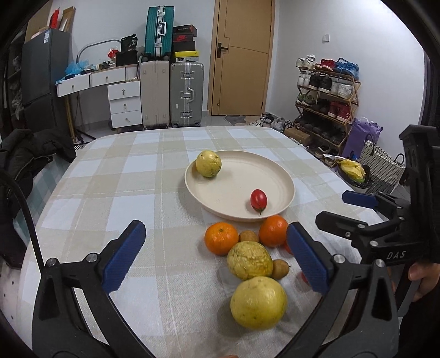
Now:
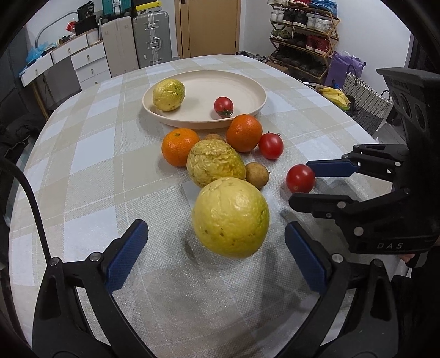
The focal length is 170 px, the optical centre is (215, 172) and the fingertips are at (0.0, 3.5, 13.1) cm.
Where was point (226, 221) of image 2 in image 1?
[259, 310]
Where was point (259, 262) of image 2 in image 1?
[277, 330]
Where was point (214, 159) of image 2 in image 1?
[253, 262]
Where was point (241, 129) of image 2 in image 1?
[272, 230]
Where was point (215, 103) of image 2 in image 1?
[251, 195]
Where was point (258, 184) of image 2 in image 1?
[280, 276]
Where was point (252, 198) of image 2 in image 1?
[279, 296]
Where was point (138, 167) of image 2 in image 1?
[178, 246]
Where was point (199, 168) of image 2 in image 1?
[240, 266]
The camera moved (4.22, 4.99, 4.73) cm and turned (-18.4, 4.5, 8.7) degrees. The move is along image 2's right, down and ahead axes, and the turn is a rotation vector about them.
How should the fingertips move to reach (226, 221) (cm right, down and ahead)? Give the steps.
Match in image 1: (259, 310)
Lens distortion: too large to triangulate
Estimated depth ≈ 11.0 cm
Right of the camera = (x - centre x) · depth / focal length = (226 - 215) · 11.0 / 170 = 0.7 cm
Down from the camera = (y - centre y) · depth / focal length = (221 - 172) · 11.0 / 170 = 3.2 cm
Offset = (right, down, depth) - fingertips = (0.7, 3.2, 11.0) - (0.0, 3.5, 13.1) = (0.7, -0.3, -2.1) cm
Between the fingers? yes
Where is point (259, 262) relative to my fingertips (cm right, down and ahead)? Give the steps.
Match in image 1: (277, 330)
Lens distortion: too large to triangulate
Estimated depth ≈ 14.1 cm
Right of the camera ≈ 4.1 cm
Down from the camera ≈ 8.5 cm
Offset = (right, down, depth) - fingertips = (4.1, 8.5, 14.1) - (0.0, 3.5, 13.1) = (4.1, 5.0, 1.0) cm
Between the fingers? no
